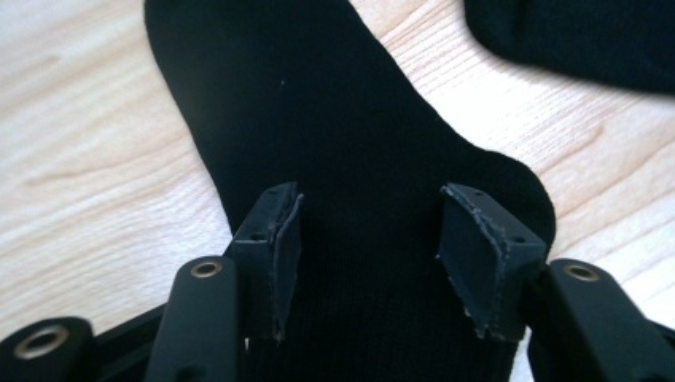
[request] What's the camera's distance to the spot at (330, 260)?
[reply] 9.4 cm.
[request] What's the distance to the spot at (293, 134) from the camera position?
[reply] 11.2 cm.
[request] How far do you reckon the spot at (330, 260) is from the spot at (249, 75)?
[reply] 7.5 cm.
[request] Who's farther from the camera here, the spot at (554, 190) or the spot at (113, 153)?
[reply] The spot at (113, 153).
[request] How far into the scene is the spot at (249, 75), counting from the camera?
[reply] 12.6 cm.
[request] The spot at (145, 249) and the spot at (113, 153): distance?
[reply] 4.3 cm.
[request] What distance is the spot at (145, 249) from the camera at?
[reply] 11.6 cm.
